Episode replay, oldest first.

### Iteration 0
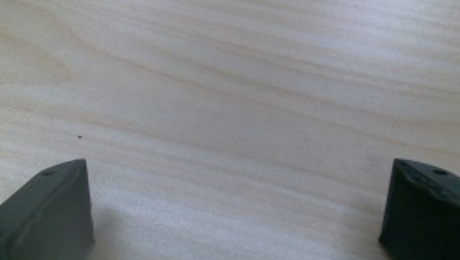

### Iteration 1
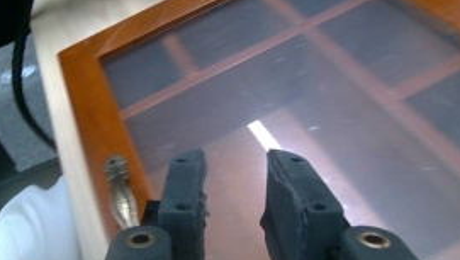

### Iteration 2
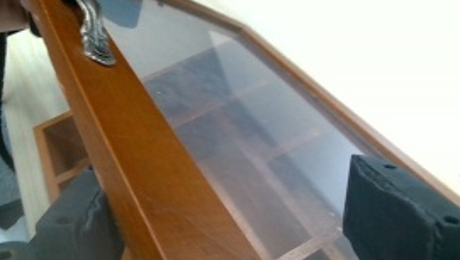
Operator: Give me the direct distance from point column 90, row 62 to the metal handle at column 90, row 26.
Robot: 1.1 inches
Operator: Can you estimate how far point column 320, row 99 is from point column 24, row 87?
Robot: 13.1 inches
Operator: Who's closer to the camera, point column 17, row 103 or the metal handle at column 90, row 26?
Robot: the metal handle at column 90, row 26
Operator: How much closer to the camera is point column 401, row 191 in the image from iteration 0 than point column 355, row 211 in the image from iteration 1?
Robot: 3.9 inches
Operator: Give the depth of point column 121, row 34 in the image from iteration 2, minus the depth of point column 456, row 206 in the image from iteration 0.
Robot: 5.8 inches
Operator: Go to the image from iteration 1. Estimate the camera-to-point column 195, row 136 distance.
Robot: 8.8 inches
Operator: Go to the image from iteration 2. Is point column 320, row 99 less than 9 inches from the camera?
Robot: no
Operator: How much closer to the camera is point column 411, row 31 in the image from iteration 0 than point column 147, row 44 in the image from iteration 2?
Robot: 3.0 inches
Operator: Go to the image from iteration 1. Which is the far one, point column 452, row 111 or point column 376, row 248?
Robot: point column 452, row 111
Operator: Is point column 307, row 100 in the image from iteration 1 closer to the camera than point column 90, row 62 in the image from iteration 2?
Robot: no
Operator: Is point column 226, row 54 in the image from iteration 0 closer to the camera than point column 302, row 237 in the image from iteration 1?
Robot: no
